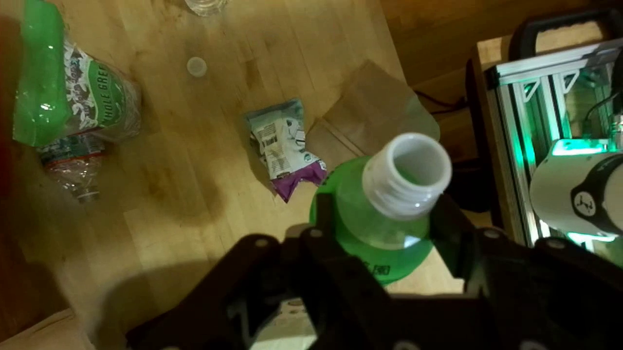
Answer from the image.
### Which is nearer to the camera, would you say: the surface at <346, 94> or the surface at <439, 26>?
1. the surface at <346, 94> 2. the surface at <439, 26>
1.

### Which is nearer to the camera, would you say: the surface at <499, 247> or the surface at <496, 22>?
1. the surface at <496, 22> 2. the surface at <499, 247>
2.

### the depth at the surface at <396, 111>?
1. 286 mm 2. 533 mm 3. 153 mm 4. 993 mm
2.

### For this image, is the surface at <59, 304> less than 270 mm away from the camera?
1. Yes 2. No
2.

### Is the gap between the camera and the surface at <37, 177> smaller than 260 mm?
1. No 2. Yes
1.

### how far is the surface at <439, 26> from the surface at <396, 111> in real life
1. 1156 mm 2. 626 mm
1.

